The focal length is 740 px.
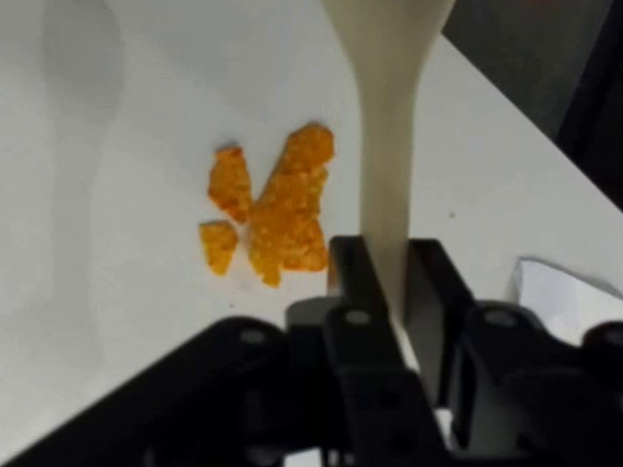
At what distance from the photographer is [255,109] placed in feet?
0.785

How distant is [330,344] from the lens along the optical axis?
121mm

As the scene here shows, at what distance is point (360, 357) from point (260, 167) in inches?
5.39

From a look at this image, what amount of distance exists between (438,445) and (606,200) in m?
0.300

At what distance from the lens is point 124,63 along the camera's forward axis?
210 mm

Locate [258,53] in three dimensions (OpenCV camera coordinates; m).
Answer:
(-0.018, -0.059, 0.237)

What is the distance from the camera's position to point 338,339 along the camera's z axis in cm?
12.3

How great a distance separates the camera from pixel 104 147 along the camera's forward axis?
21.0 centimetres

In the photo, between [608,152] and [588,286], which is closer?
[588,286]

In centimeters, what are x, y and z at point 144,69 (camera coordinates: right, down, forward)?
(-5.0, -4.9, 21.4)

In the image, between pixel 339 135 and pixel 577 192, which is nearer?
pixel 339 135

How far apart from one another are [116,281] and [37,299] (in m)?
0.024

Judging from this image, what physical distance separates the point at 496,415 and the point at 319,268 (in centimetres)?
15.2

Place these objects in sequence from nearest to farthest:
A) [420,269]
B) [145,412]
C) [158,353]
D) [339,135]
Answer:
1. [145,412]
2. [420,269]
3. [158,353]
4. [339,135]

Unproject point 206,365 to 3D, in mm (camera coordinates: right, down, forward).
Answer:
(-16, 20, 112)

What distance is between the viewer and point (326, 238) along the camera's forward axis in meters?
0.264

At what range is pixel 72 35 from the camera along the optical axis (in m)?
0.201

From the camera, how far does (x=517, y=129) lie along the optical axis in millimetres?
318

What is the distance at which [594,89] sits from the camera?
5.543 ft

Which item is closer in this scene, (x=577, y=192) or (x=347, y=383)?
(x=347, y=383)

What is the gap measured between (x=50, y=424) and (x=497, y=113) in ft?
0.685

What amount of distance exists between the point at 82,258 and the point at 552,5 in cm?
161.2

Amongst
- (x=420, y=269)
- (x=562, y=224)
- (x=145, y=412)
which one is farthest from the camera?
(x=562, y=224)
